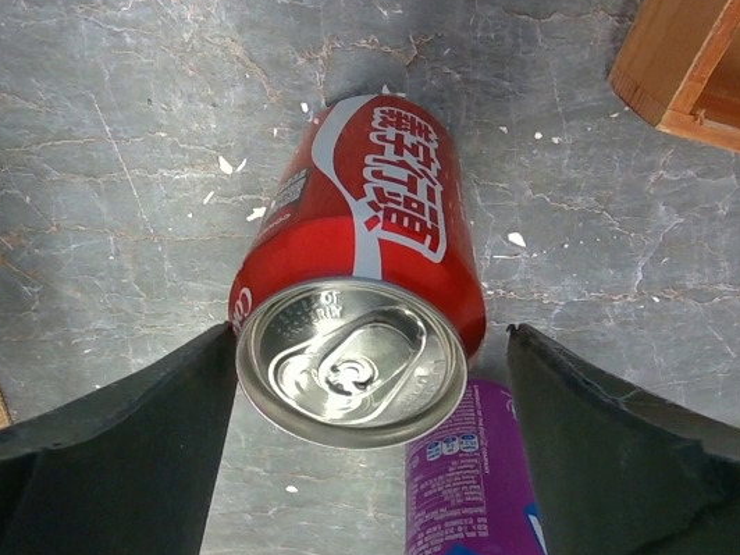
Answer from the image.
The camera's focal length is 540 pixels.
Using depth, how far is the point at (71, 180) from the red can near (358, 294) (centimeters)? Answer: Around 17.7cm.
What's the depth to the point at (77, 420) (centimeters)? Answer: The point at (77, 420) sits about 8.6cm away.
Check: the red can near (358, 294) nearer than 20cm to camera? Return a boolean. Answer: true
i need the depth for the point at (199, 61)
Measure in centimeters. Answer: Roughly 19.9cm.
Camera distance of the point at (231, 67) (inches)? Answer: About 7.9in from the camera.
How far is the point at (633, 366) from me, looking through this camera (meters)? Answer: 0.274m or so.
